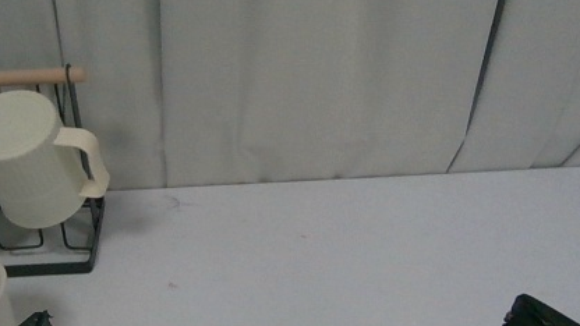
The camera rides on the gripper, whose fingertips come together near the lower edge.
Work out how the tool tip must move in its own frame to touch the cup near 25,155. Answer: Shift 5.9 in to the left, 4.6 in down and 11.8 in forward.
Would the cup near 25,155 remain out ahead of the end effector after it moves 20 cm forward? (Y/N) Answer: Y
